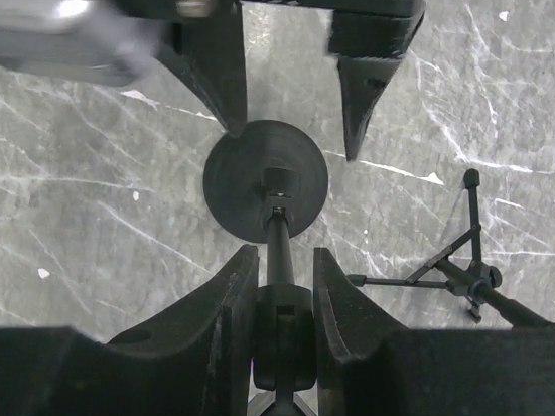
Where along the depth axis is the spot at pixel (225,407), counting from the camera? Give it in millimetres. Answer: 92 mm.
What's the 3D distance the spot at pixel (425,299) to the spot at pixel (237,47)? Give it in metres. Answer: 0.377 m.
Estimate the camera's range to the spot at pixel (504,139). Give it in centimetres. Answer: 45.9 cm.
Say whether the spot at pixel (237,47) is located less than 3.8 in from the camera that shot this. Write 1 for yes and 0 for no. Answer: 0
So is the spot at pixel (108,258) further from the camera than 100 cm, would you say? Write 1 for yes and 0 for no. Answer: 0
